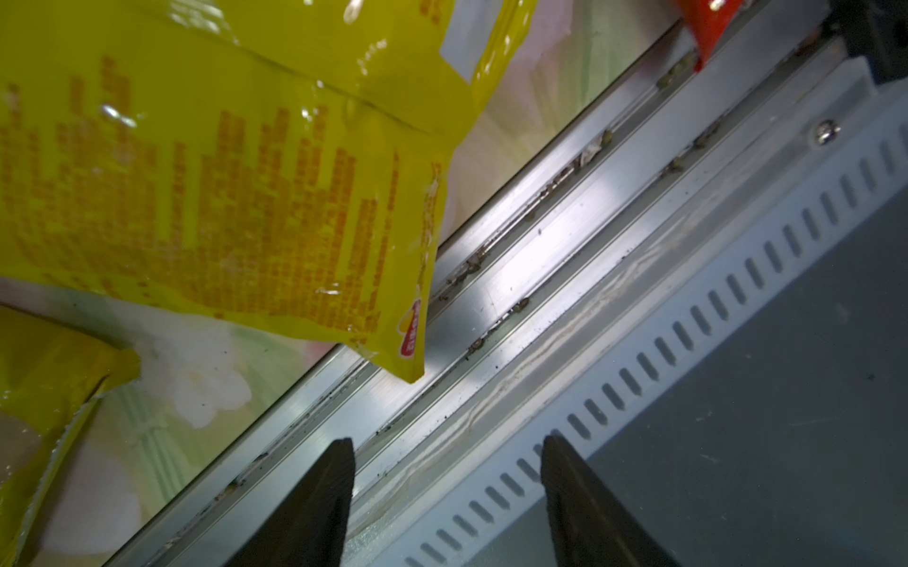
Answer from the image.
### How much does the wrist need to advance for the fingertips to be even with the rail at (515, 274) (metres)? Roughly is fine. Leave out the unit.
0.07

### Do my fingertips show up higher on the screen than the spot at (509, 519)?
yes

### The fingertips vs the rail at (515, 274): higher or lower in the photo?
lower

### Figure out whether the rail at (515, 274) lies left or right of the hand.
right

